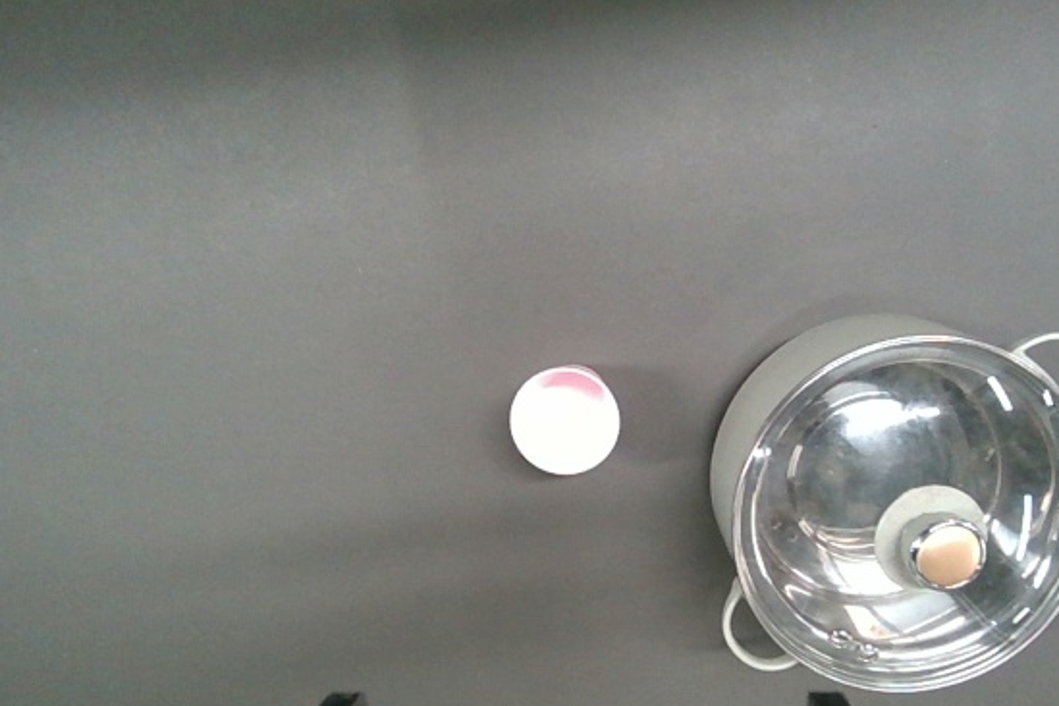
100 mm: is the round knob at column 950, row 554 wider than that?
No.

